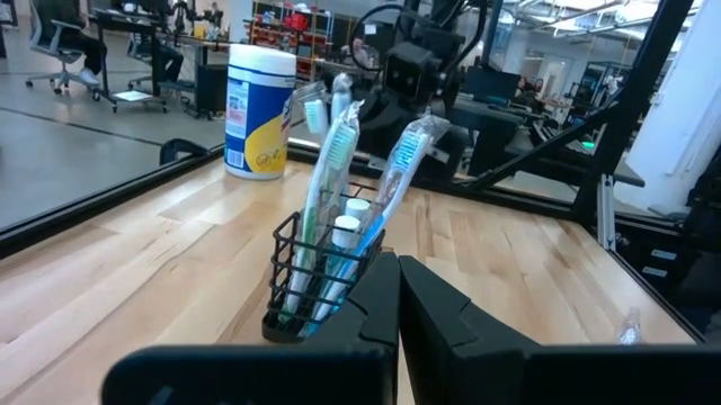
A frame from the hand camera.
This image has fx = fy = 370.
What's the length of the vector from the surface at x=416, y=209 to the surface at x=265, y=153?
a) 41.7 cm
b) 27.6 cm
b)
What's the length of the vector from the surface at x=169, y=208 to the surface at x=391, y=87?
a) 32.7 cm
b) 5.5 cm
c) 10.0 cm
d) 18.1 cm
a)
What's the length of the vector from the surface at x=367, y=190 to the surface at x=460, y=377?
a) 62.1 cm
b) 30.1 cm
c) 43.3 cm
d) 21.0 cm
a)
Between the surface at x=169, y=208 and the surface at x=460, y=377, which is at greater depth?
a) the surface at x=460, y=377
b) the surface at x=169, y=208
b)
Of the two, the surface at x=700, y=302 and the surface at x=391, y=87, which one is farther back?
a) the surface at x=391, y=87
b) the surface at x=700, y=302
b)
camera to the surface at x=367, y=190 distance pls
a) 15.9 cm
b) 32.7 cm
c) 67.4 cm
d) 139.0 cm
c)
